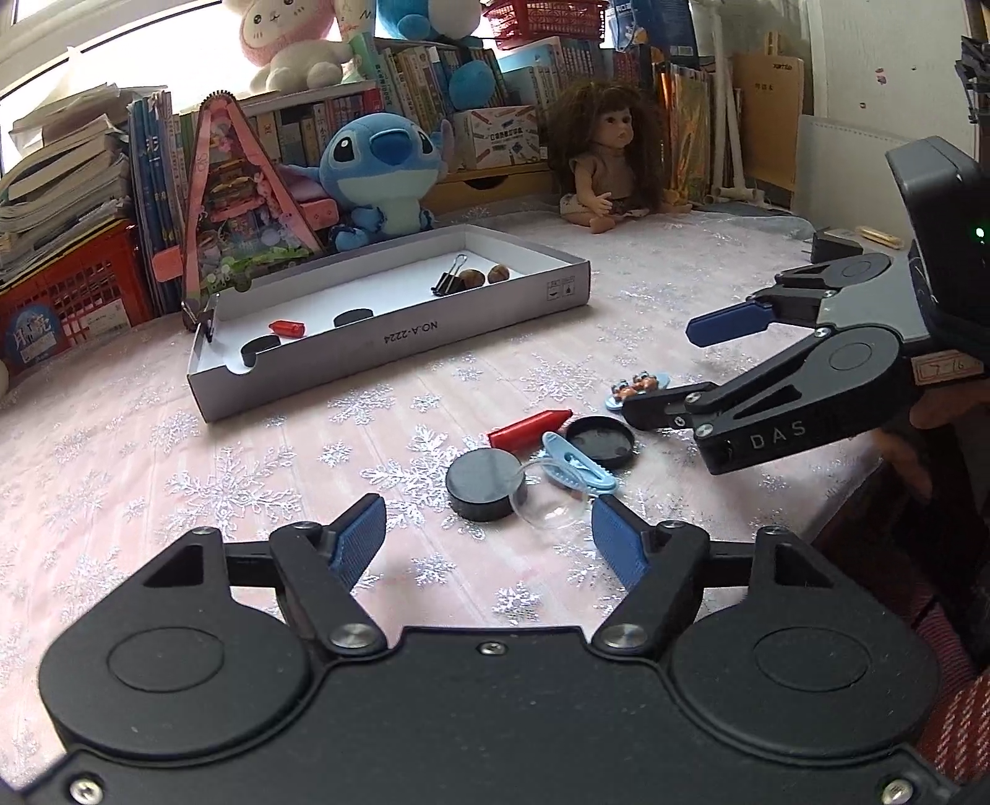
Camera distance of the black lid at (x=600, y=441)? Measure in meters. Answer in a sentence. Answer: From the lens, the black lid at (x=600, y=441) is about 0.212 meters away.
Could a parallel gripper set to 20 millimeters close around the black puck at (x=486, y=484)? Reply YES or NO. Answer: NO
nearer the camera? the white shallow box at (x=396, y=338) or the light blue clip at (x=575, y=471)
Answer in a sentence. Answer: Comparing how far the white shallow box at (x=396, y=338) and the light blue clip at (x=575, y=471) are from the camera, the nearer is the light blue clip.
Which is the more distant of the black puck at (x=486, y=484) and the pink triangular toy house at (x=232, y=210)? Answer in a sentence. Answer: Ranking the black puck at (x=486, y=484) and the pink triangular toy house at (x=232, y=210) by depth, the farther comes out as the pink triangular toy house.
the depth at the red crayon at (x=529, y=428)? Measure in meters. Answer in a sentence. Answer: In camera coordinates, the red crayon at (x=529, y=428) has a depth of 0.212 meters.
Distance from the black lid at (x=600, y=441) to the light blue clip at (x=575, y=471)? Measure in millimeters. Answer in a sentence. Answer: Taking depth into account, the light blue clip at (x=575, y=471) and the black lid at (x=600, y=441) are 33 millimeters apart.
